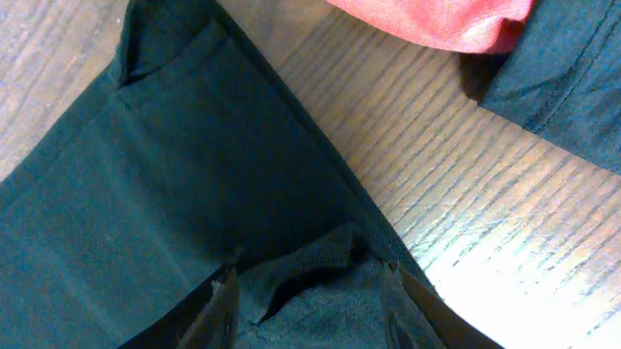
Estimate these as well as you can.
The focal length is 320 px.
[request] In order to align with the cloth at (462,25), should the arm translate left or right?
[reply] right
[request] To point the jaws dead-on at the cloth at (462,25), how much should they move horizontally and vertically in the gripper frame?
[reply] 4.3 centimetres right; 7.2 centimetres up
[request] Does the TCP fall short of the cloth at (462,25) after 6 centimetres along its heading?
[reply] no
